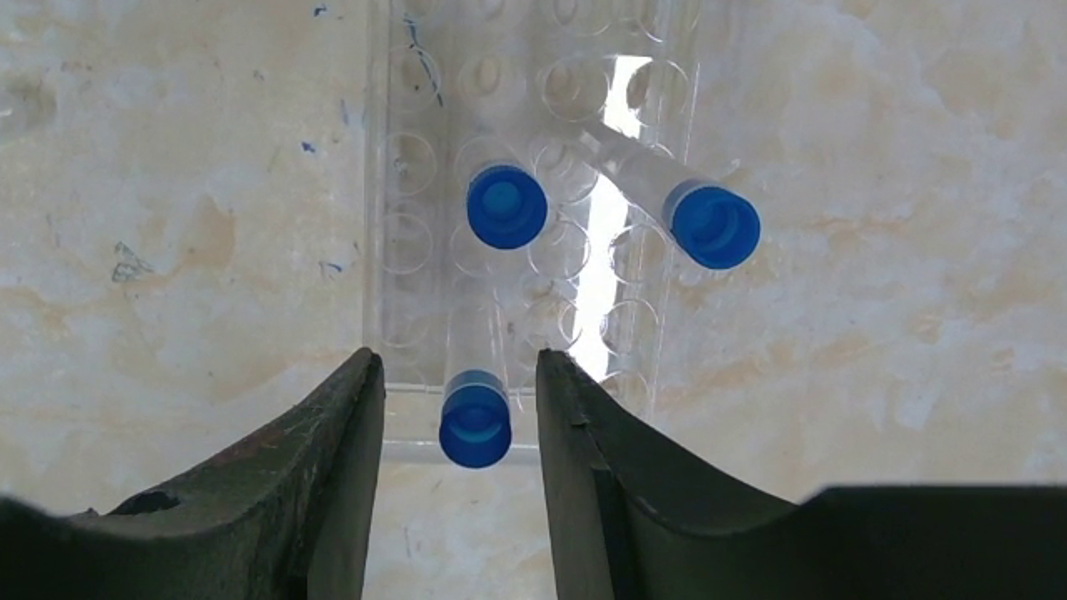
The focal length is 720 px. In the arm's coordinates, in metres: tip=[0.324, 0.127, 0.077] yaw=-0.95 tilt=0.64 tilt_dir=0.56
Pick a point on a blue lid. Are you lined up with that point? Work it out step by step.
Blue lid: pixel (715, 224)
Where the gripper would land if lowered vertically: (463, 361)
Offset right in the image ≈ 0.041 m
Offset up in the image ≈ 0.033 m
Image right, in the arm's axes = (cos(yaw), sin(yaw)) = (cos(-0.95), sin(-0.95)) = (0.582, -0.813)
Image up, in the arm's axes = (-sin(yaw), cos(yaw)) = (0.813, 0.582)
Move = offset right × image right + offset up × image up = 0.041 × (0.582, -0.813) + 0.033 × (0.813, 0.582) = (0.051, -0.014) m
Goal = tip + move = (0.324, 0.127) + (0.051, -0.014) = (0.375, 0.113) m
Distance to move = √(0.051² + (-0.014)²) = 0.053 m
Lined up (within 0.02 m)? 0.053 ≥ 0.02, so no
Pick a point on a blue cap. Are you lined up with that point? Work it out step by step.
Blue cap: pixel (505, 191)
Where the gripper would land if lowered vertically: (463, 361)
Offset right in the image ≈ 0.006 m
Offset up in the image ≈ 0.039 m
Image right, in the arm's axes = (cos(yaw), sin(yaw)) = (cos(-0.95), sin(-0.95)) = (0.582, -0.813)
Image up, in the arm's axes = (-sin(yaw), cos(yaw)) = (0.813, 0.582)
Move = offset right × image right + offset up × image up = 0.006 × (0.582, -0.813) + 0.039 × (0.813, 0.582) = (0.035, 0.018) m
Goal = tip + move = (0.324, 0.127) + (0.035, 0.018) = (0.359, 0.145) m
Distance to move = √(0.035² + 0.018²) = 0.039 m
Lined up (within 0.02 m)? 0.039 ≥ 0.02, so no
